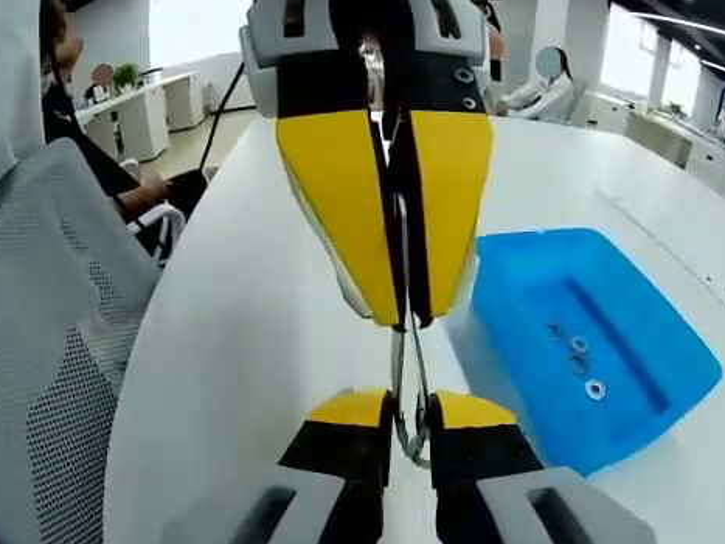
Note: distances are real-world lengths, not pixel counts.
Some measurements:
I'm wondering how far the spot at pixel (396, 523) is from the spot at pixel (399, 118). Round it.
17 centimetres.
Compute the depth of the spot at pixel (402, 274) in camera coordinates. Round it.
7 centimetres.
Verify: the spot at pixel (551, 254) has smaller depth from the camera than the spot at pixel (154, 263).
Yes.
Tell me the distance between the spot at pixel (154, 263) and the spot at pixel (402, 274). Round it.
29 centimetres.
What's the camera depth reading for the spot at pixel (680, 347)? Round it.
14 centimetres.
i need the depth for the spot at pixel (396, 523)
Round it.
12 centimetres.
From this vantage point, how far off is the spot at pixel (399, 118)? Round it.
7 centimetres.
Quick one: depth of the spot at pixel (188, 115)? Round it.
337 centimetres.
